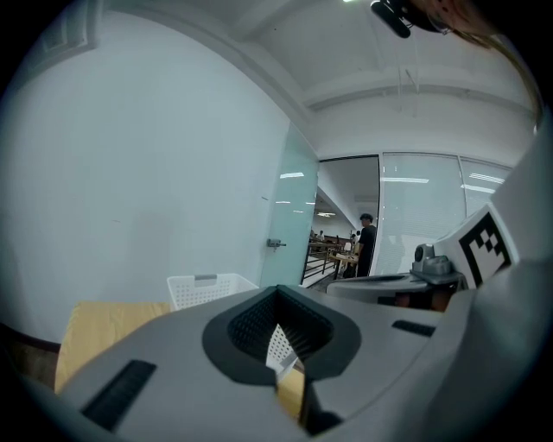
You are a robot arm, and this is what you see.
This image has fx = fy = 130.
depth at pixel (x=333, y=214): 4.14 m.
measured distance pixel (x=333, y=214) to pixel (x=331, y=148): 2.73 m.
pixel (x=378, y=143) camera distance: 1.35 m.
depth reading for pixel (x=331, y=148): 1.77 m.
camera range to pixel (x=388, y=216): 1.24 m.
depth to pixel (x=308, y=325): 0.07 m.
